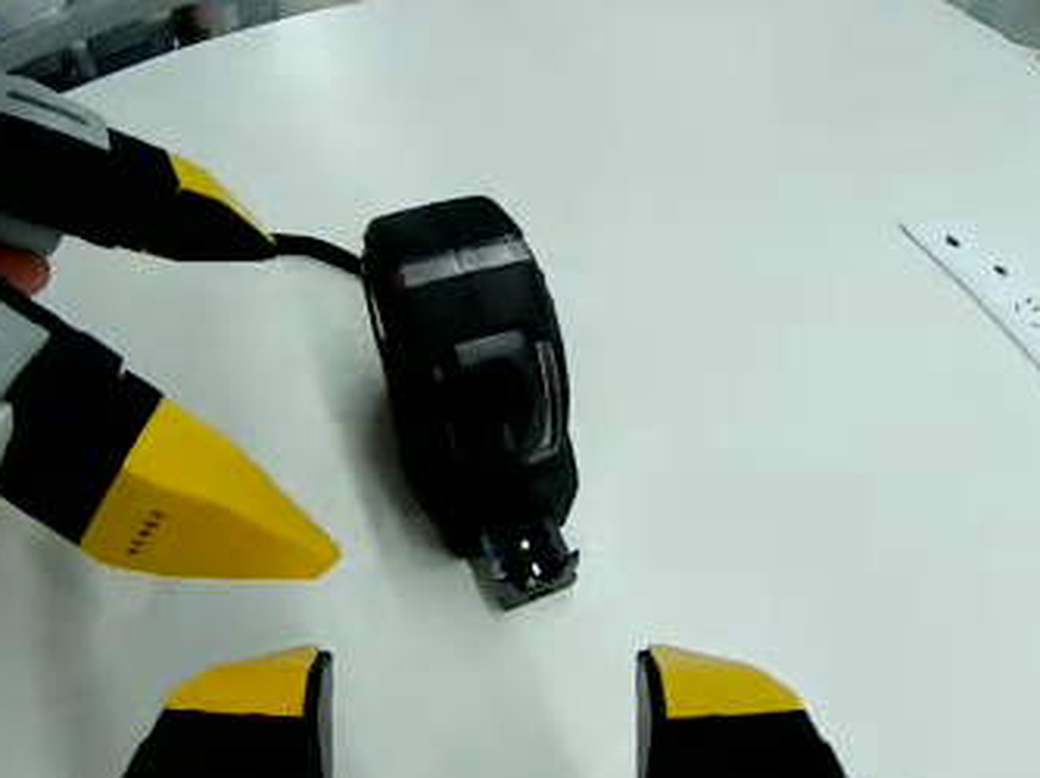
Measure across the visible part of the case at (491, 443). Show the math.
Physical span ≈ 11.6 cm
Edge pixels: (436, 204), (528, 598)
Span in pixels = √((528 − 436)² + (598 − 204)²) = 405 px
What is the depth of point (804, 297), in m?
0.28
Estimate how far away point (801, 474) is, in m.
0.22
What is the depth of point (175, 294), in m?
0.28
